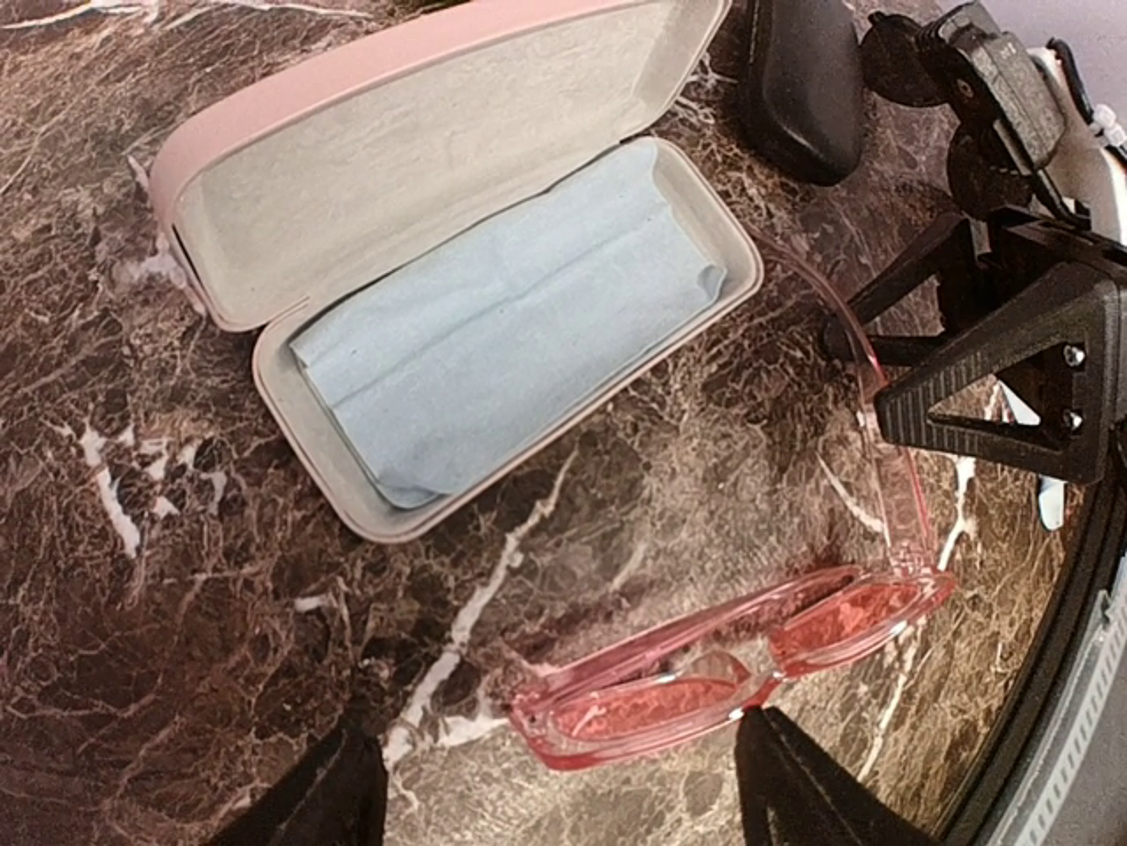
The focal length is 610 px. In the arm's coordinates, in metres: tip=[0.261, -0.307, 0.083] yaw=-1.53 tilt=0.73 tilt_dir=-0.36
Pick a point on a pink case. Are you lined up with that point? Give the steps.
Pink case: at (354, 159)
Spot straight below the gripper: (478, 679)
Error right in the image ~ -0.042 m
Error up in the image ~ 0.126 m
Image right, in the arm's axes = (cos(yaw), sin(yaw)) = (cos(-1.53), sin(-1.53)) = (0.041, -0.999)
Image up, in the arm's axes = (-sin(yaw), cos(yaw)) = (0.999, 0.041)
Move = error right * image right + error up * image up = -0.042 * (0.041, -0.999) + 0.126 * (0.999, 0.041) = (0.124, 0.047) m
Target = tip + move = (0.261, -0.307) + (0.124, 0.047) = (0.385, -0.260) m
Distance to move = sqrt(0.124**2 + 0.047**2) = 0.133 m
Lined up (within 0.02 m)? 0.133 >= 0.02, so no
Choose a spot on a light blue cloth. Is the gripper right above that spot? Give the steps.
Light blue cloth: at (460, 356)
Spot straight below the gripper: (478, 679)
Error right in the image ~ -0.006 m
Error up in the image ~ 0.091 m
Image right, in the arm's axes = (cos(yaw), sin(yaw)) = (cos(-1.53), sin(-1.53)) = (0.041, -0.999)
Image up, in the arm's axes = (-sin(yaw), cos(yaw)) = (0.999, 0.041)
Move = error right * image right + error up * image up = -0.006 * (0.041, -0.999) + 0.091 * (0.999, 0.041) = (0.091, 0.010) m
Target = tip + move = (0.261, -0.307) + (0.091, 0.010) = (0.352, -0.297) m
Distance to move = sqrt(0.091**2 + 0.010**2) = 0.092 m
Lined up (within 0.02 m)? 0.092 >= 0.02, so no
